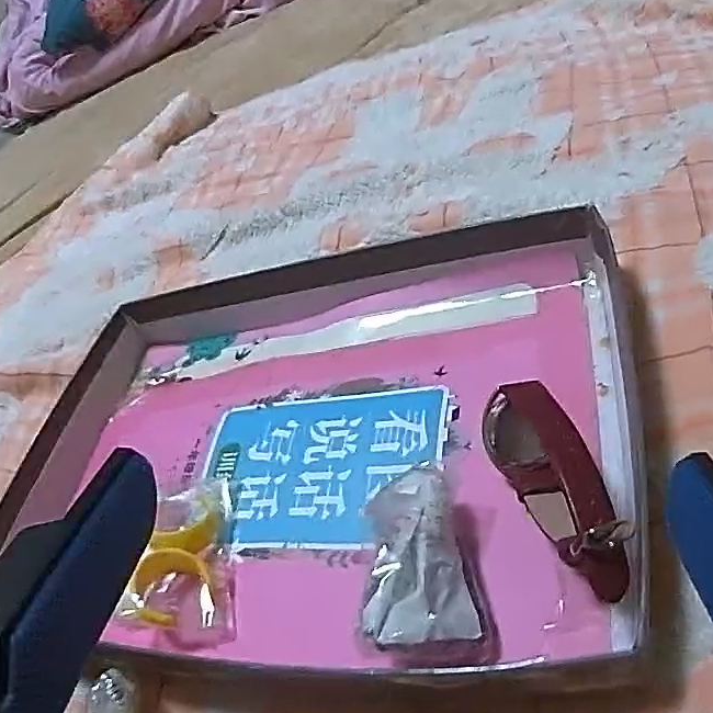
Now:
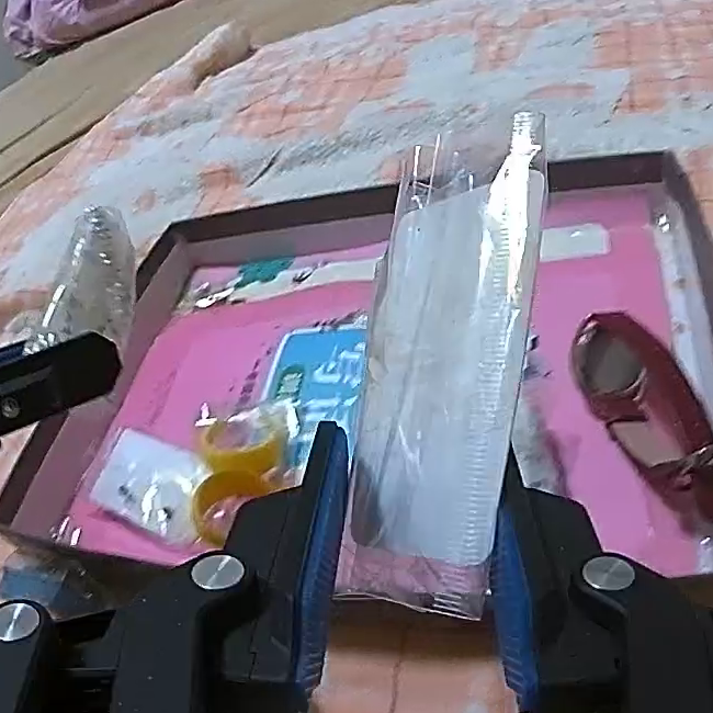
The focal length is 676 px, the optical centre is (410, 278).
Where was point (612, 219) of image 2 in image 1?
[541, 278]
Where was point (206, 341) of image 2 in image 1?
[154, 421]
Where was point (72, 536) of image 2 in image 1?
hidden
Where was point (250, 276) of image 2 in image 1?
[197, 354]
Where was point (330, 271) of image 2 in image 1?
[268, 347]
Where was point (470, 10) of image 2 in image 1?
[418, 63]
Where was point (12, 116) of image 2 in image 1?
out of view
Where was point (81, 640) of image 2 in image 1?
on the gripper
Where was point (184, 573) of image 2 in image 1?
on the gripper
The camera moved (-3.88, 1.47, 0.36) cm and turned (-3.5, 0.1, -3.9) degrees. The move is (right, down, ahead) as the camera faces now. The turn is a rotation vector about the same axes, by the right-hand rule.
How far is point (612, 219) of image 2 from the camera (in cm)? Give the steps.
Match in image 1: (541, 278)
Lens distortion: too large to triangulate
Depth by eye ≈ 34.2 cm
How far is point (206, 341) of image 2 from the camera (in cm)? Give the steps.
Match in image 1: (154, 421)
Lens distortion: too large to triangulate
Depth by eye ≈ 36.3 cm
